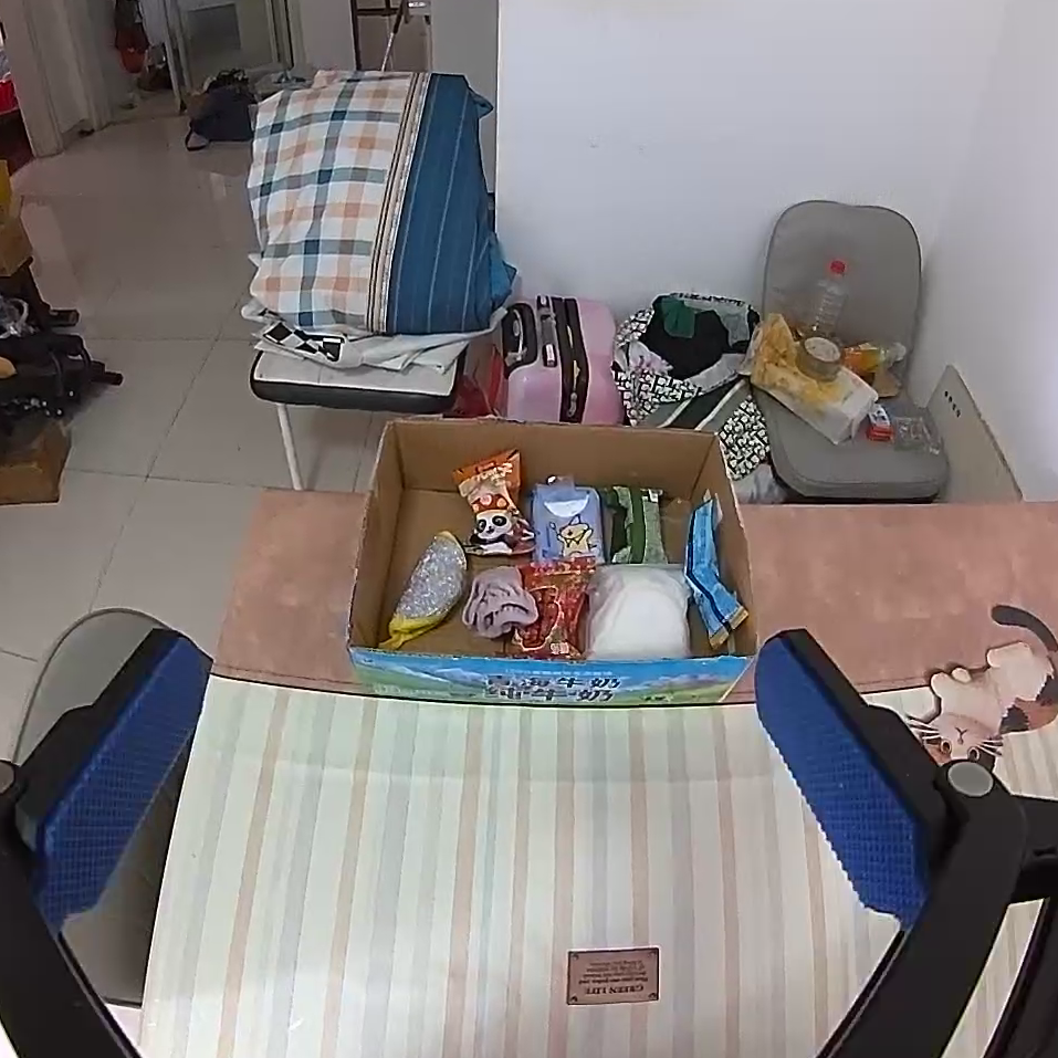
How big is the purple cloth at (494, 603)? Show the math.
Real span ≈ 6.1 cm
Edge pixels: (479, 573), (510, 634)
Apparent span = sqrt((510 - 479)^2 + (634 - 573)^2) = 68 px
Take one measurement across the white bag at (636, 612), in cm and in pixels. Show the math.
Real span ≈ 8.9 cm
Edge pixels: (588, 612), (687, 612)
Apparent span = 687 - 588 = 99 px
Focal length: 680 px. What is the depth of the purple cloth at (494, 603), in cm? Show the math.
Distance = focal length * real span / apparent span = 680 * 6.1 / 68 = 61.0 cm
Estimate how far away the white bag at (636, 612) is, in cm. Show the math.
Distance = focal length * real span / apparent span = 680 * 8.9 / 99 = 61.1 cm
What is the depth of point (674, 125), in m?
1.141
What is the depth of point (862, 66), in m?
0.980
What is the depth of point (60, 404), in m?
1.739
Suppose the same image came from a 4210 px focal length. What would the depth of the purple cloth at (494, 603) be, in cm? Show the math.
Distance = focal length * real span / apparent span = 4210 * 6.1 / 68 = 377.7 cm
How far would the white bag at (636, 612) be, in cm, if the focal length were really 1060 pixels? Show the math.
Distance = focal length * real span / apparent span = 1060 * 8.9 / 99 = 95.3 cm
